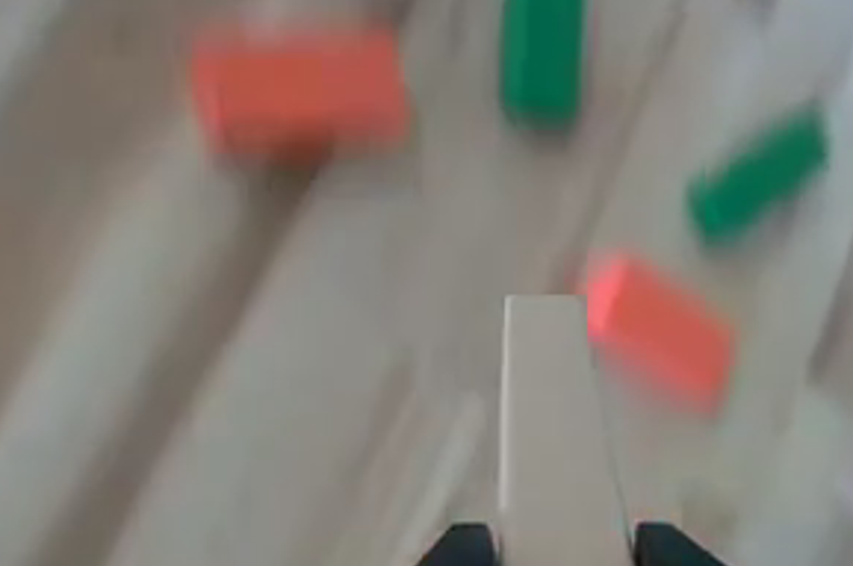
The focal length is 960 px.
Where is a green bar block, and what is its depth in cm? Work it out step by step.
Pixel: (544, 4)
Edge pixels: (507, 11), (583, 15)
Apparent size = sqrt((583 - 507)^2 + (15 - 11)^2) = 76 px
Physical size: about 2.8 cm
Distance from the camera = focal length * physical size / apparent size = 960 * 2.8 / 76 = 35.4 cm
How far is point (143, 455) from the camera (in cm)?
27.2
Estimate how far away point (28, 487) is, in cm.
25.6
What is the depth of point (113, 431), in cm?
26.8
